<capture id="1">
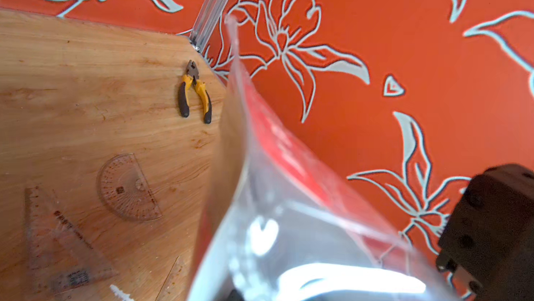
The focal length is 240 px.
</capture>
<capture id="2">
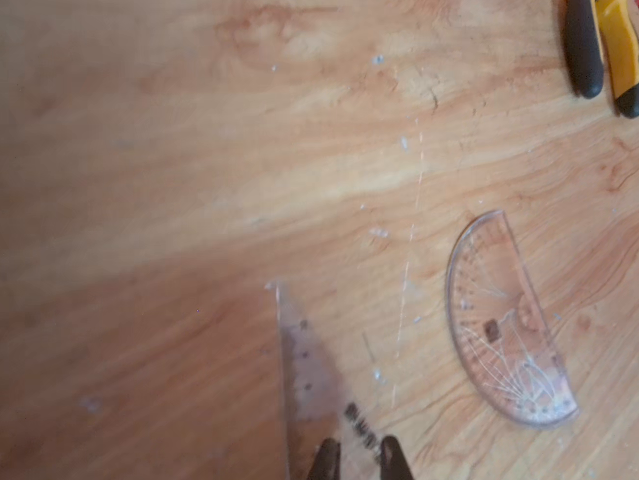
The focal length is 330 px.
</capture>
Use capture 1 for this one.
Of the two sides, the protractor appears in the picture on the left.
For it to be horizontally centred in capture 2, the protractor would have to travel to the left.
